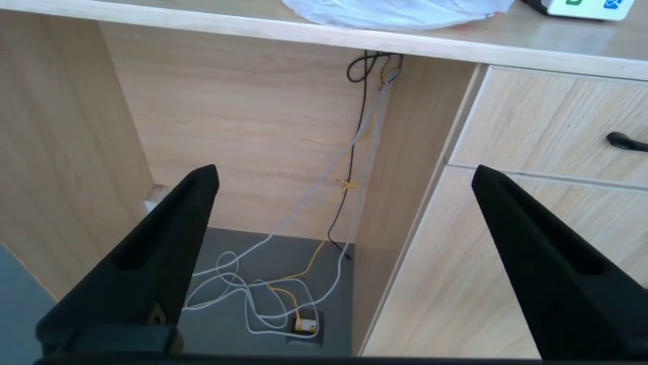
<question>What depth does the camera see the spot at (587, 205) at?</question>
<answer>Roughly 42.3 cm.</answer>
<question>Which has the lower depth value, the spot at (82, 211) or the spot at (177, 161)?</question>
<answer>That would be the spot at (82, 211).</answer>
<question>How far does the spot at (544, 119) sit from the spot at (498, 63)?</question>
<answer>It's about 8.4 cm.</answer>
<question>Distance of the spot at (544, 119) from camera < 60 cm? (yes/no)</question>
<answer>Yes</answer>
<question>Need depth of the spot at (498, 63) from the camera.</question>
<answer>Depth: 32.1 cm.</answer>
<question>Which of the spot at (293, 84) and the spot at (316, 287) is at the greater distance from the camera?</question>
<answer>The spot at (316, 287), it's more distant.</answer>
